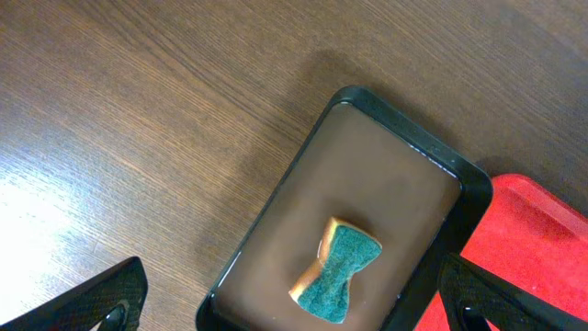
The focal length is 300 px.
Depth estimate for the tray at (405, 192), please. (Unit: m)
Close to 0.323 m.

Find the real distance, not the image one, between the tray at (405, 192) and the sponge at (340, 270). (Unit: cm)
Somewhere around 11.1 cm.

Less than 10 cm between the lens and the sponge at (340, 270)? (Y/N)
N

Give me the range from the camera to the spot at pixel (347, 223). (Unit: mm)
That's 294 mm.

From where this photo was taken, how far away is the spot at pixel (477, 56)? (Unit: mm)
It's about 336 mm away.

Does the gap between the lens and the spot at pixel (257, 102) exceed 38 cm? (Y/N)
N

